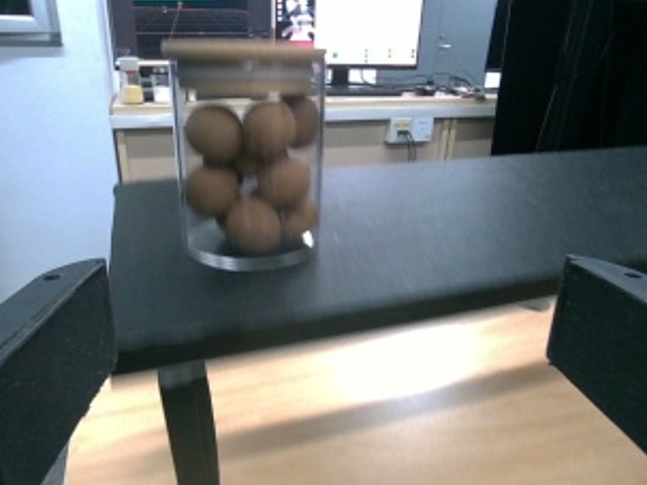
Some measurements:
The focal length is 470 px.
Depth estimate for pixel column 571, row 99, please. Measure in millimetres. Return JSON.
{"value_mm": 1542}
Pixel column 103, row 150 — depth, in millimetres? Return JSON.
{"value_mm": 1437}
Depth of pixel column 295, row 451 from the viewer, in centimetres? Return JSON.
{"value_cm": 34.0}
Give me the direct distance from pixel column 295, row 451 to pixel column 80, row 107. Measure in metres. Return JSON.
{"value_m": 1.386}
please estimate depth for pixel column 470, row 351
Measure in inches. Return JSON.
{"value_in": 19.0}
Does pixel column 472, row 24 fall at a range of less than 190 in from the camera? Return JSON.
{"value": true}
